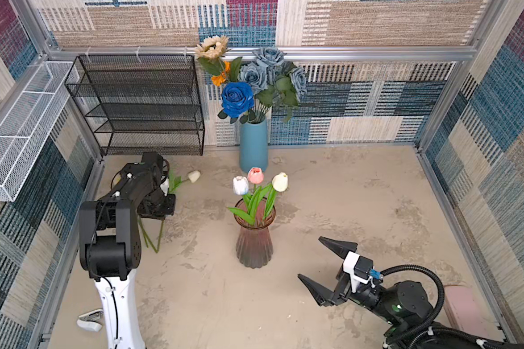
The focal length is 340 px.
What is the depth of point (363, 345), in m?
0.82
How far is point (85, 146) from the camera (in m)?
1.19
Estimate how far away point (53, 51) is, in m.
0.93
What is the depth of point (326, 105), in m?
1.16
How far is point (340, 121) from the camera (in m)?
1.22
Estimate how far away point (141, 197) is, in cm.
72.3
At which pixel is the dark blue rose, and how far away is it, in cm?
(238, 97), 71.7 cm
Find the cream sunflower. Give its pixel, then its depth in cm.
(211, 48), 86.9 cm
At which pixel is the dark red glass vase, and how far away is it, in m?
(254, 250), 0.870 m
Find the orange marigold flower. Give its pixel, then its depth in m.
(218, 80), 0.960 m
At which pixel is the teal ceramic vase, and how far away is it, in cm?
(254, 143), 106.8 cm
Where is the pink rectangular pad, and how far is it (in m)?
(465, 313), 0.837 m
